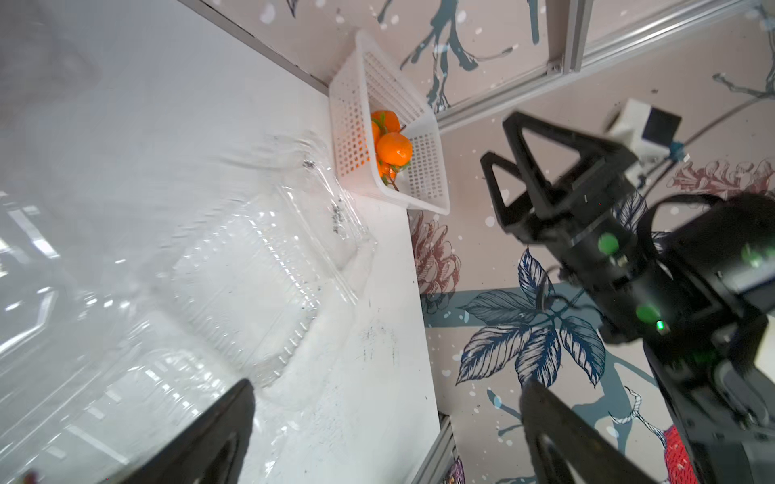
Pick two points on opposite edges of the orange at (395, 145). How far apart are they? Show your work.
Physical size ≈ 5.5 cm
Edge pixels: (390, 164), (399, 133)
Apparent size = √((399 - 390)² + (164 - 133)²) = 32 px
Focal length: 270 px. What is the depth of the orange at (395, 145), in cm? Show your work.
Distance from the camera = focal length × physical size / apparent size = 270 × 5.5 / 32 = 46.4 cm
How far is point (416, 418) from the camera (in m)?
0.58
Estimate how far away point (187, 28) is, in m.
0.31
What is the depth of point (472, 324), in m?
0.69
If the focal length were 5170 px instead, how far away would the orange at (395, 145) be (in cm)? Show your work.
Distance from the camera = focal length × physical size / apparent size = 5170 × 5.5 / 32 = 888.6 cm
